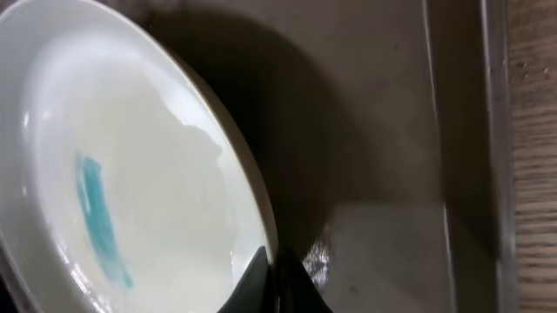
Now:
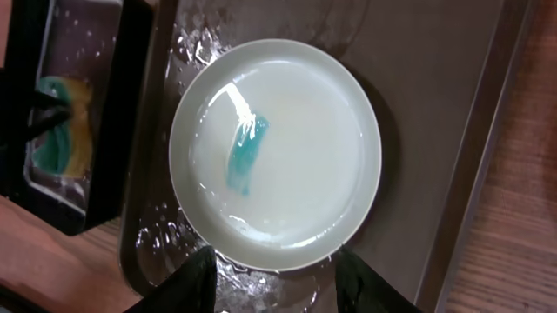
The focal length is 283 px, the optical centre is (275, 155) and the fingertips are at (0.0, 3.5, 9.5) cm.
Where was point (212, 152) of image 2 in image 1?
[69, 236]
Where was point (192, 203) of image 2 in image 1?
out of view
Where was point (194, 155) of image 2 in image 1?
[63, 249]
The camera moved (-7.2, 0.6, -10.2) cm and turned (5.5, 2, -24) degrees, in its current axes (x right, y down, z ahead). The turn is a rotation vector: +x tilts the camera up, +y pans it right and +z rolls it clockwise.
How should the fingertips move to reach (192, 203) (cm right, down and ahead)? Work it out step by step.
Same point in image 1: out of view, so can't triangulate
Estimated depth ≈ 26.4 cm
Right of the camera = (x - centre x) · depth / focal length = (192 - 275) · 26.4 / 283 = -7.7 cm
Down from the camera = (y - centre y) · depth / focal length = (203 - 155) · 26.4 / 283 = 4.5 cm
Offset = (right, down, depth) - fingertips = (-7.7, 4.5, 26.4) - (0.0, 3.5, 9.5) = (-7.7, 1.0, 16.9) cm
Between the fingers? no
